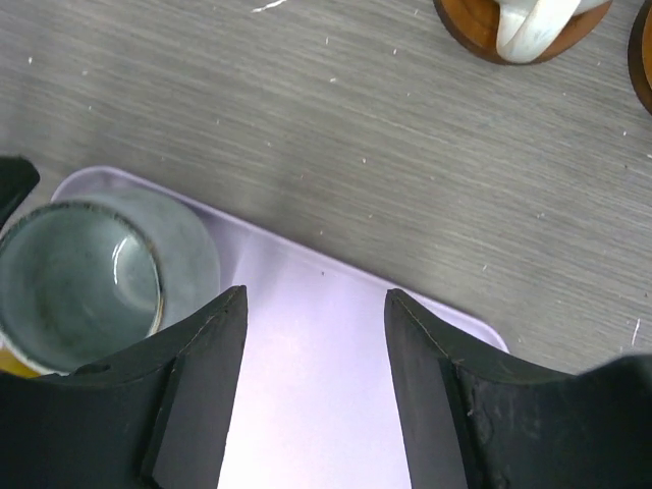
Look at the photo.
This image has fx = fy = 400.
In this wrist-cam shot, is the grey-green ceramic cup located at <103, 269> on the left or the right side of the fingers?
Left
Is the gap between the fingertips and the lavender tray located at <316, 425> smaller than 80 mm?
No
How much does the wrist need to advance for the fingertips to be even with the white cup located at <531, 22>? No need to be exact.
4 in
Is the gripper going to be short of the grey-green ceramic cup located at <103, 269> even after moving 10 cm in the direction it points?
No
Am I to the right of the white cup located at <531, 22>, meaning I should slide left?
No
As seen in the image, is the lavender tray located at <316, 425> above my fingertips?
No
